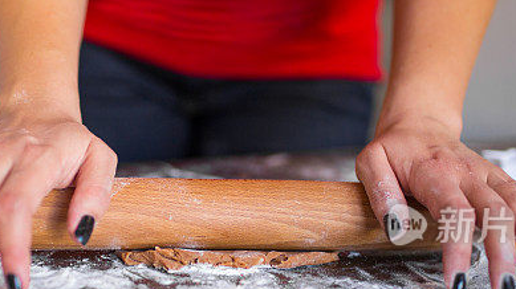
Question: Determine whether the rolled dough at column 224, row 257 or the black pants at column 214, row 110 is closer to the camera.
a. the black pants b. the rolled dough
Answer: b.

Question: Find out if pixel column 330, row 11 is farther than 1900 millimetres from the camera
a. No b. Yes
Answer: a.

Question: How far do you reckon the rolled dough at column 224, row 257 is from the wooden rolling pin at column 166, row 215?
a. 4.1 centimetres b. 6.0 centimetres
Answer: a.

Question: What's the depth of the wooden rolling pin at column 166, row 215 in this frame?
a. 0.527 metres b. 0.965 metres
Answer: a.

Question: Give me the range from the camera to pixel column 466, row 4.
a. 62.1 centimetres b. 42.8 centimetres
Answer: a.

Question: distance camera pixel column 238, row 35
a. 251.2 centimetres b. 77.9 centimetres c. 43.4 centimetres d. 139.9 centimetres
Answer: b.

